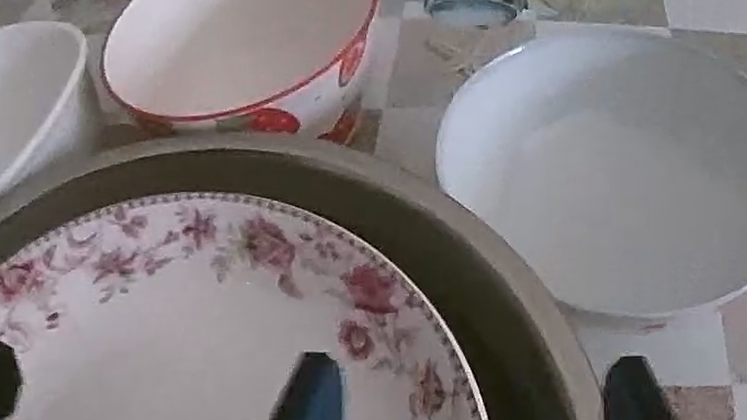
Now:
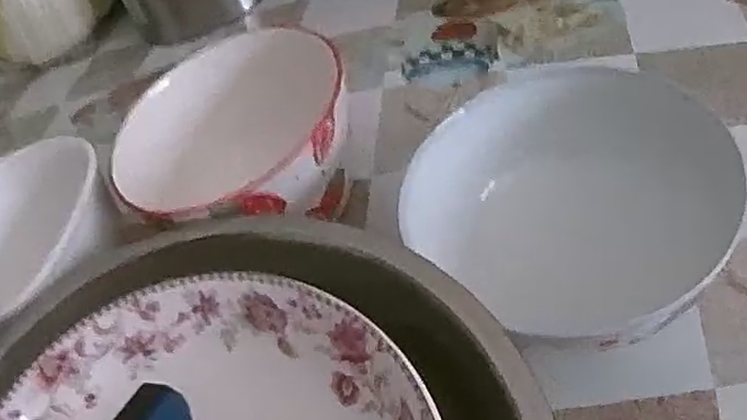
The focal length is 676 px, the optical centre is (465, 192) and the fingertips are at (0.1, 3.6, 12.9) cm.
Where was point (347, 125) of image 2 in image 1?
[371, 50]
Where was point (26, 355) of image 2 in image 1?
out of view
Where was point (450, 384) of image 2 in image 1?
[488, 353]
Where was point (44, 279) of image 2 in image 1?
[12, 175]
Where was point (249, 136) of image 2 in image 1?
[265, 47]
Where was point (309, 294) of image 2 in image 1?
[329, 231]
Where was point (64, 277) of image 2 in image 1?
[34, 176]
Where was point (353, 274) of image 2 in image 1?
[385, 216]
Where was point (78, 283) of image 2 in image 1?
[51, 184]
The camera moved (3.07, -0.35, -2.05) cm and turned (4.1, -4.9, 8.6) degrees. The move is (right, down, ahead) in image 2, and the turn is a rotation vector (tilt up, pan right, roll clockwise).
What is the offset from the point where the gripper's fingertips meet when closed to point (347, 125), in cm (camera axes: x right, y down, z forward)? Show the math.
Match in image 1: (371, 50)
Lens distortion: small
With the camera's turn undone = (371, 50) rotated by (-4.1, 4.9, -8.6) degrees = (414, 112)
Disparity in x = 414 - 347 = 67 px
Pixels from centre = 414 - 465 = -51 px
Depth = (focal length × move right - pixels from centre × move ahead) / disparity = (676 × 3.07 - (-51) × (-2.05)) / 67 = (2075.32 - 104.55) / 67 = 1970.77 / 67 = 29.4 cm
Right of the camera = (x - centre x) × depth / focal length = (347 - 465) × 29.4 / 676 = -5.1 cm
Down from the camera = (y - centre y) × depth / focal length = (125 - 192) × 29.4 / 676 = -2.9 cm
From the fingertips = (right, down, depth) - fingertips = (-5.1, -2.9, 29.4) - (0.1, 3.6, 12.9) = (-5.2, -6.5, 16.5) cm
Between the fingers? no
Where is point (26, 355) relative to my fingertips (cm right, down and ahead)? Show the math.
Match in image 1: out of view, so can't triangulate
Depth by eye ≈ 21.5 cm
Right of the camera ≈ -16.9 cm
Down from the camera ≈ 6.3 cm
From the fingertips = (right, down, depth) - fingertips = (-16.9, 6.3, 21.5) - (0.1, 3.6, 12.9) = (-17.0, 2.7, 8.6) cm
Between the fingers? no
